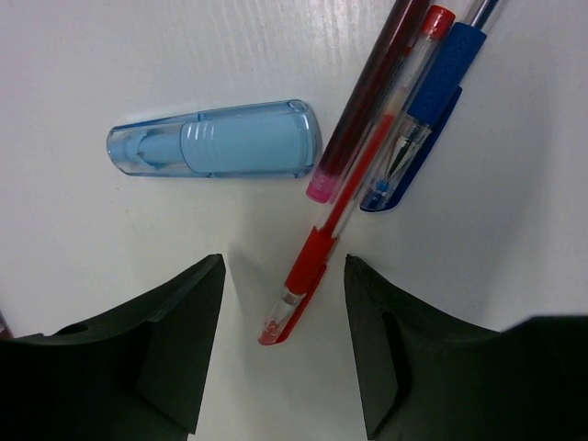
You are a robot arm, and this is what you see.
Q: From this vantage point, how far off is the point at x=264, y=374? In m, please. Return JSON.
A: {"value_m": 0.188}
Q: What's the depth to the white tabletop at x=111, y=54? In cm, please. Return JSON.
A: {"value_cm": 13.9}
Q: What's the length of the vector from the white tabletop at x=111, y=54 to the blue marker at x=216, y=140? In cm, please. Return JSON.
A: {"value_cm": 5.6}
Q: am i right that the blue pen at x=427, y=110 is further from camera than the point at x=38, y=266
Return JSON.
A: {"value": false}
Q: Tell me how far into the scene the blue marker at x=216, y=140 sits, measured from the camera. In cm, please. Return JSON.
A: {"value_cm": 13.0}
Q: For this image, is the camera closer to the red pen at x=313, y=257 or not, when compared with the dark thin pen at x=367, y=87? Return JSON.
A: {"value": false}
